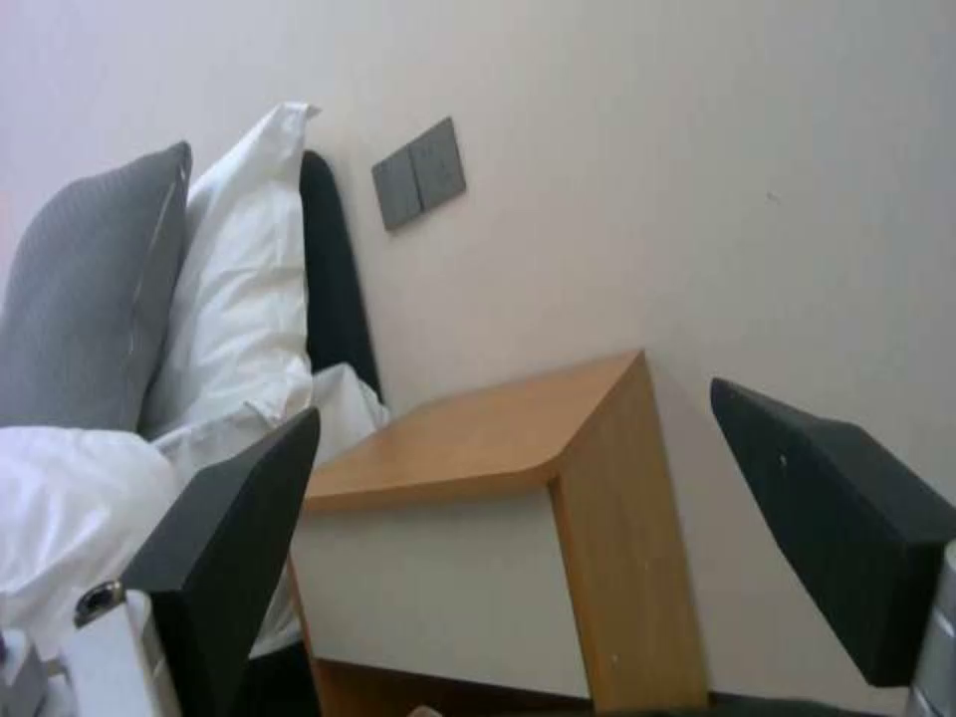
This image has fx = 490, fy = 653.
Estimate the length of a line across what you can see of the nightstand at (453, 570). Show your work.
Actual size ≈ 49.5 cm
Edges: (298, 600), (678, 527)
Size in pixels = √((678 - 298)² + (600 - 527)²) = 387 px
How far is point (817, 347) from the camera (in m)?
0.558
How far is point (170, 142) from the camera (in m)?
1.156
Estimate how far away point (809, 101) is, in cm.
52.4
